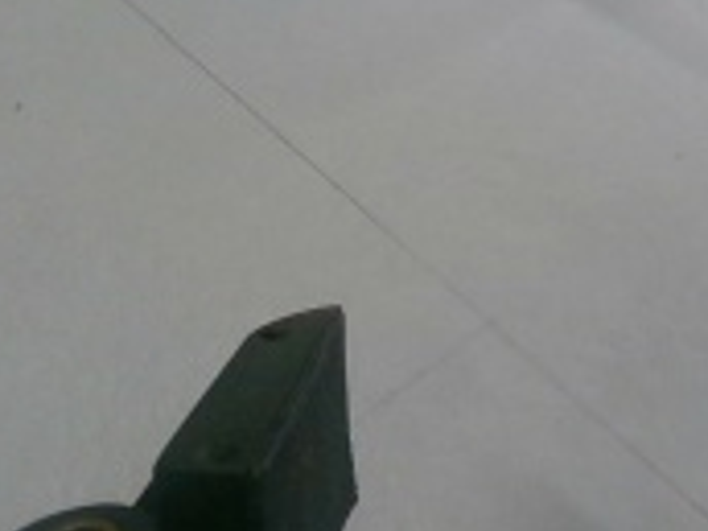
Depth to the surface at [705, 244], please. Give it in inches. approx. 6.8 in
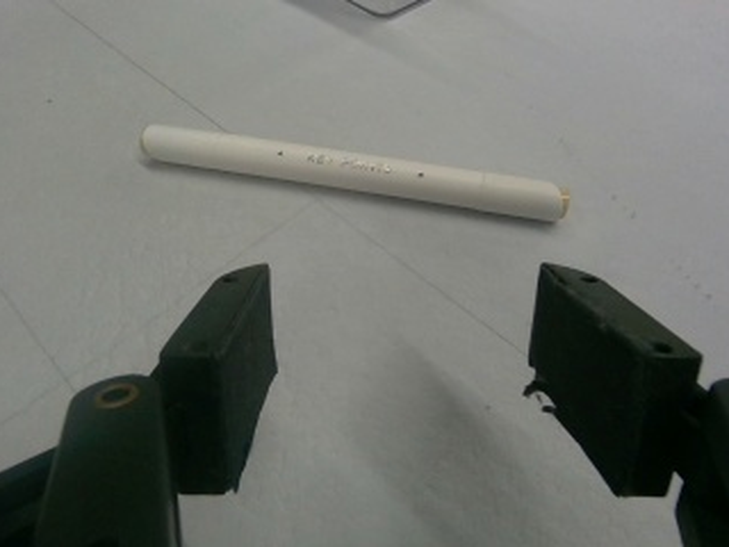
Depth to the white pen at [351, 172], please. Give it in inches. approx. 6.5 in
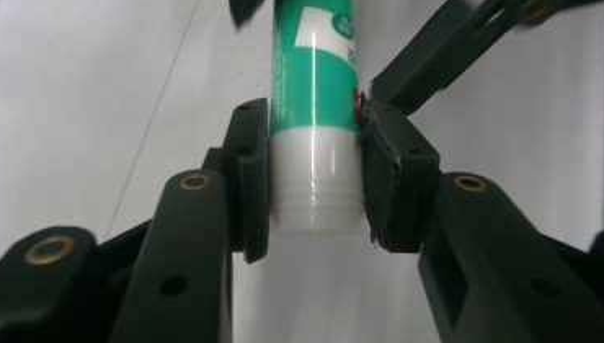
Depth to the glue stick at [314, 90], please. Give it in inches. approx. 3.2 in
